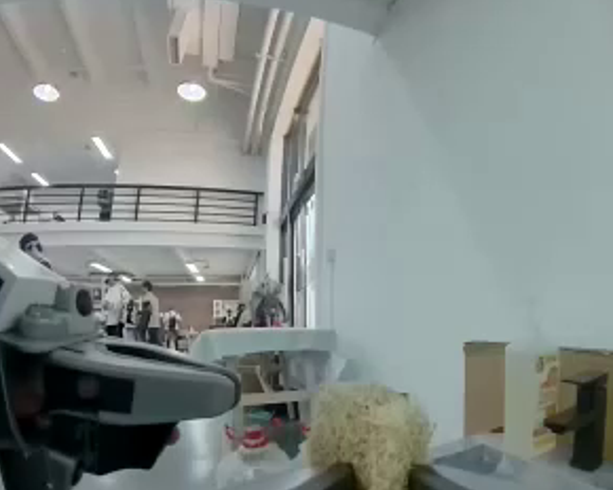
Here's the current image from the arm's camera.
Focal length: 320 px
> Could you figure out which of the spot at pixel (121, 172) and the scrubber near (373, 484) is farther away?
the spot at pixel (121, 172)
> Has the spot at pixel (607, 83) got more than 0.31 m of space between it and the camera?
yes
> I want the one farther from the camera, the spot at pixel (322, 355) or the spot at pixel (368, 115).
the spot at pixel (368, 115)
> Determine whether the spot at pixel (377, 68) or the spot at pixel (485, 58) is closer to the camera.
the spot at pixel (485, 58)
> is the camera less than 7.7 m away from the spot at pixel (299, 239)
yes
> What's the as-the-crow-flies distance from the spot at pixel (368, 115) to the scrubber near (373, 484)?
1.93 m
